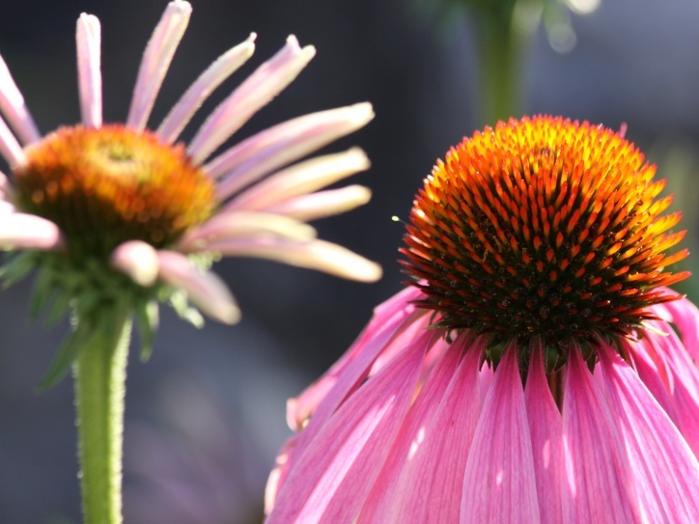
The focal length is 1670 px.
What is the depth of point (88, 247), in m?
0.202
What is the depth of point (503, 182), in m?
0.224
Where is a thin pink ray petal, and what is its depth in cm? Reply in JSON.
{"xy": [668, 486], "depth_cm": 19.7}
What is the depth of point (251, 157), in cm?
21.3
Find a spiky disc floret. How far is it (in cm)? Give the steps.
Pixel: (543, 235)
Endpoints: (406, 234), (682, 235)
Apparent span = sqrt((682 - 406)**2 + (235 - 234)**2) = 276 px
Physical span ~ 3.6 cm
Depth = focal length * physical span / apparent span = 1670 * 3.6 / 276 = 21.8 cm
